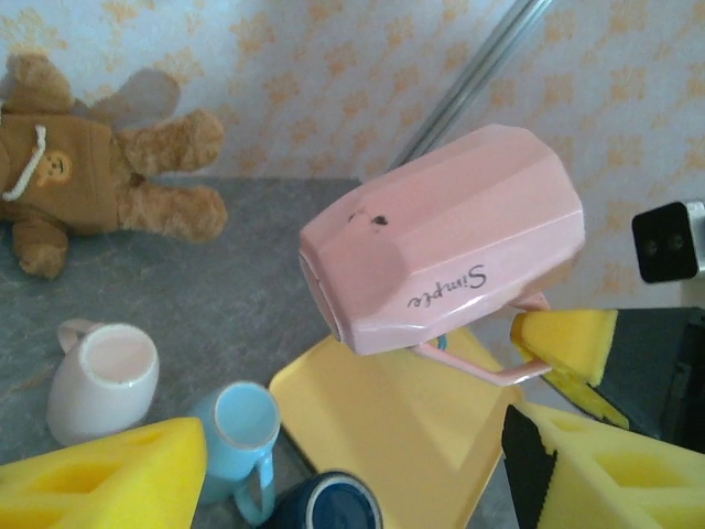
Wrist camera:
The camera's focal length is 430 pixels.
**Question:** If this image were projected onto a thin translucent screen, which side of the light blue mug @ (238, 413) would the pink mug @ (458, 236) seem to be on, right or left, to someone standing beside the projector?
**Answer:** right

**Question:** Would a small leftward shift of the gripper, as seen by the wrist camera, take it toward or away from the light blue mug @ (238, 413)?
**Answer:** toward

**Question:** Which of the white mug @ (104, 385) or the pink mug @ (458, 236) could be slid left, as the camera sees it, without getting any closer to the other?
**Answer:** the white mug

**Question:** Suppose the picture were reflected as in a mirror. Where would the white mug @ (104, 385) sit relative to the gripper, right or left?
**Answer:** right

